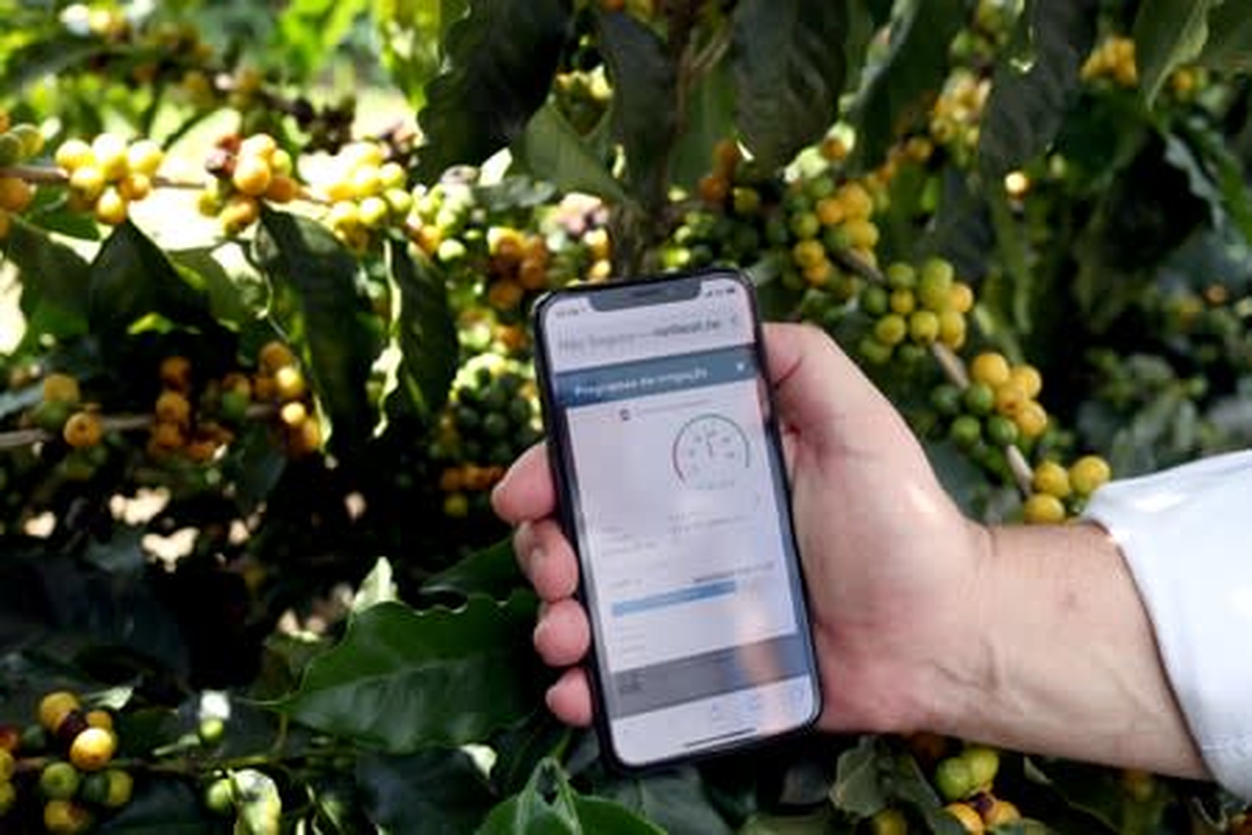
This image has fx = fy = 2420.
the green leaf located at <424, 677> to the surface at <62, 627> dist: 20cm.
the smartphone located at <674, 516> camera range: 76cm.
measured distance the smartphone located at <674, 516> to the surface at <855, 402>: 7cm.
lens-to-green leaf located at <424, 677> distance: 71cm.
